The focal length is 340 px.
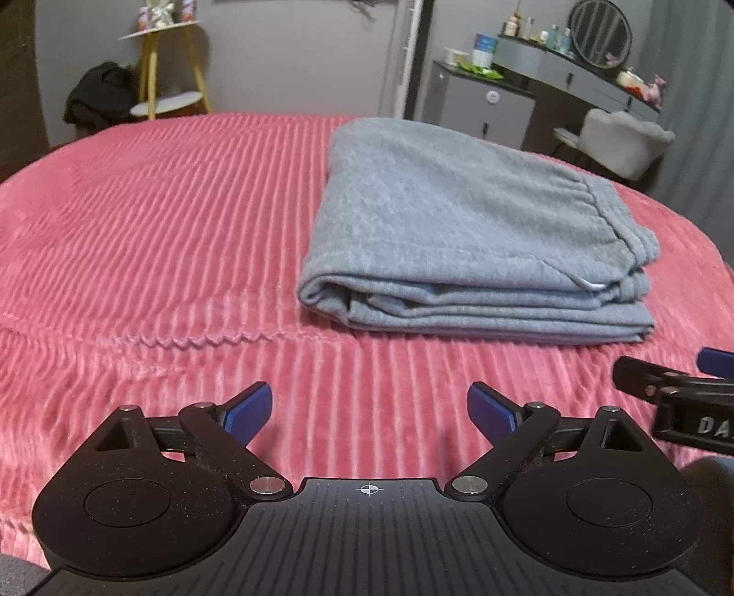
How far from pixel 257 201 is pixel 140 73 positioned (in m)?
1.972

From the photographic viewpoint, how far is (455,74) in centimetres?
122.5

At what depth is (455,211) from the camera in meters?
0.292

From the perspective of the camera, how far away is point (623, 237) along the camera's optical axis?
0.862 ft

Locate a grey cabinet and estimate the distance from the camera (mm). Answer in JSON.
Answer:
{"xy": [482, 109], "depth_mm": 1317}

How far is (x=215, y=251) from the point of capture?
0.285m

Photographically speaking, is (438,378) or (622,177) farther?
(622,177)

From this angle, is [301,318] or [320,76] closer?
[301,318]

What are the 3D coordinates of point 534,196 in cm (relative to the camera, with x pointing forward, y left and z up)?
(31.6, -17.3, 11.3)

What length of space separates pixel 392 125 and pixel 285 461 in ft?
1.103

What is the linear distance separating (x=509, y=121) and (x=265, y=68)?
1332mm

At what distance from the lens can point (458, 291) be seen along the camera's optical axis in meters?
0.227

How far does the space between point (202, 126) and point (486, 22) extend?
163.1cm

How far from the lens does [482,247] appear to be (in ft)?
0.810

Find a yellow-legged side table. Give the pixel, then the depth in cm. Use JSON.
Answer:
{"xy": [153, 76], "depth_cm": 114.0}

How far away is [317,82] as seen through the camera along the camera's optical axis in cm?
163.0

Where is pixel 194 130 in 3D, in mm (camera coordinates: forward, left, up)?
(497, 308, 309)

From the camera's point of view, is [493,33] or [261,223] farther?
[493,33]

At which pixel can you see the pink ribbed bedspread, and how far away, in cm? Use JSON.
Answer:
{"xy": [160, 229], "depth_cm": 29.9}

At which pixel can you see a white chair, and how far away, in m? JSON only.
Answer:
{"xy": [624, 142], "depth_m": 1.088}

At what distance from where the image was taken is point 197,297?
0.813ft
